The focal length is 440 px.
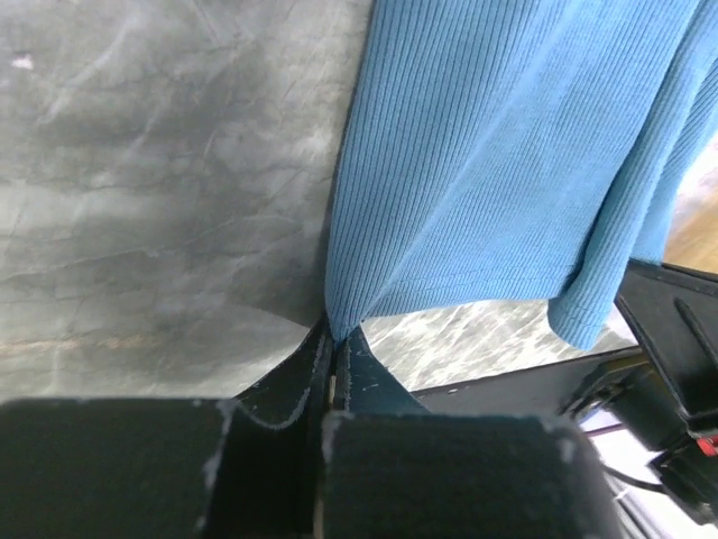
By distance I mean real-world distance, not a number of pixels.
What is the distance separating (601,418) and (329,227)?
45.7 cm

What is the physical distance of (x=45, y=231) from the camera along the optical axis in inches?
3.41

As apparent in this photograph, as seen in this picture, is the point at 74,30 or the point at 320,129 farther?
the point at 320,129

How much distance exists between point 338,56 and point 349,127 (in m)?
0.017

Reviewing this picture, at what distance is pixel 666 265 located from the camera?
21.0 centimetres

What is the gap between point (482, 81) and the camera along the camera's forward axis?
103 millimetres

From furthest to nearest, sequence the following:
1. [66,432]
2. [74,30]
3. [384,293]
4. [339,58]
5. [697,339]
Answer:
[697,339], [384,293], [339,58], [74,30], [66,432]

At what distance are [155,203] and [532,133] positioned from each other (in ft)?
0.347

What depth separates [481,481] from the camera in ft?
0.099

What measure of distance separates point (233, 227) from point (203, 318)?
0.031 m

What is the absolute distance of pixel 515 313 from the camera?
223mm

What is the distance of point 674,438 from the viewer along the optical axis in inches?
15.30

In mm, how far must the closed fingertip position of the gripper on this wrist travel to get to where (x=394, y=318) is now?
30

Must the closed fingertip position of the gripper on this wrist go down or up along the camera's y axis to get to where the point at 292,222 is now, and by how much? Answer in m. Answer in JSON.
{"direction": "up", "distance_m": 0.031}

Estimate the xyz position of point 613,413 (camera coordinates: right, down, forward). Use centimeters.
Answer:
(25.7, 14.2, 43.7)

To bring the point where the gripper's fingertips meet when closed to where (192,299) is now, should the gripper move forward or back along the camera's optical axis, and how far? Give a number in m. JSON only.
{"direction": "back", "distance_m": 0.033}

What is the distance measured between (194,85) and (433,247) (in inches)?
3.39

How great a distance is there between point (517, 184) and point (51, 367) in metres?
0.142

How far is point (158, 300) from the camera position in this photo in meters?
0.111

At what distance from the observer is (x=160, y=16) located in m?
0.073

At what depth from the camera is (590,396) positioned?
0.404 meters

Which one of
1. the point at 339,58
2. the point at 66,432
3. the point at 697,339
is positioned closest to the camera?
the point at 66,432

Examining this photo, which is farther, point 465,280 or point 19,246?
point 465,280

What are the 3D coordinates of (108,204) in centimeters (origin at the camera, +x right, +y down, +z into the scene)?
(-5.1, -1.4, 8.9)

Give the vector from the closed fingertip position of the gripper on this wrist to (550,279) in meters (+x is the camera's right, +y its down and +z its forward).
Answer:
(0.083, -0.015, 0.027)

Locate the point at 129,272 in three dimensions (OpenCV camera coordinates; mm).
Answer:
(-53, 0, 102)

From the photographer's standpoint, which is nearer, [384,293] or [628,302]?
[384,293]
